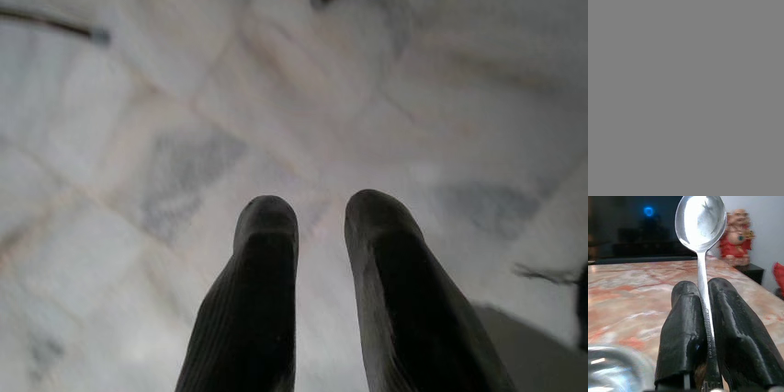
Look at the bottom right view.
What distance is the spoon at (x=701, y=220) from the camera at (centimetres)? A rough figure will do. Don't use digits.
twelve centimetres
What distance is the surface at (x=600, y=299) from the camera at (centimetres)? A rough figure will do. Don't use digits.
forty-two centimetres
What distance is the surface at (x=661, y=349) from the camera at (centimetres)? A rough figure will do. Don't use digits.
seven centimetres
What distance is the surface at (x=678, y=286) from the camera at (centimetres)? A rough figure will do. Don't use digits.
nine centimetres
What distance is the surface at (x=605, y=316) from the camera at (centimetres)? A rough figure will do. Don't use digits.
thirty-four centimetres
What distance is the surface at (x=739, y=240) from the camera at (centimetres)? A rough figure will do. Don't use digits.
one hundred twenty-eight centimetres
